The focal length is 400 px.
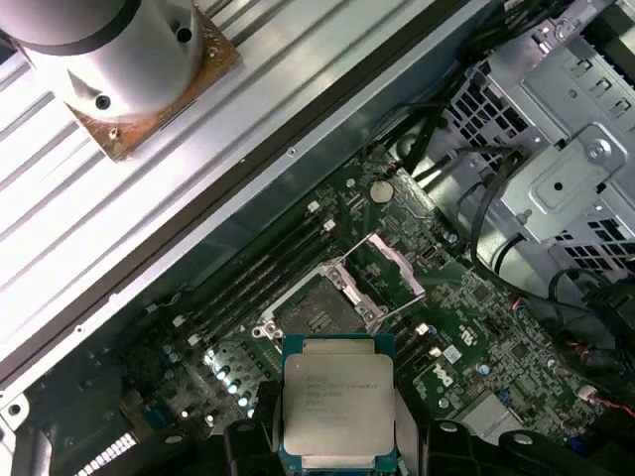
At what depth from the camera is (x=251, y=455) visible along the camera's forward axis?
9.5 centimetres

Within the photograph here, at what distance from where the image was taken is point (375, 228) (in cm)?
34.4

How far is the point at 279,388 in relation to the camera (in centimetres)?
14.7

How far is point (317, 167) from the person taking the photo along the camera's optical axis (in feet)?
0.98

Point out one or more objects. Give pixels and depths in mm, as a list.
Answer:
- cpu cover [381, 276]: 341 mm

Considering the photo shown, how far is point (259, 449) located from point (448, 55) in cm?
29.3

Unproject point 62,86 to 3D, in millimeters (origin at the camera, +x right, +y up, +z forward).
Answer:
(-210, 129, 323)

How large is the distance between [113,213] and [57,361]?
20.7 cm

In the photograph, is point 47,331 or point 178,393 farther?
point 178,393

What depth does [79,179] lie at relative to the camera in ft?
1.23

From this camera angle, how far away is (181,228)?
0.20 meters

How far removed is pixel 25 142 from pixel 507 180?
0.43m

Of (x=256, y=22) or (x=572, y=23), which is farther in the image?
(x=256, y=22)

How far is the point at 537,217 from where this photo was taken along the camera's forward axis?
0.860 feet

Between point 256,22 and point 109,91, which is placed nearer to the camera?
point 109,91

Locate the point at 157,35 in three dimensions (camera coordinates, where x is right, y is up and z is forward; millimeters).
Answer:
(-126, 165, 311)

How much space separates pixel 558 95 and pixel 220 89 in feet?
0.93

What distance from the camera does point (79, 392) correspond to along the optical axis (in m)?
0.25
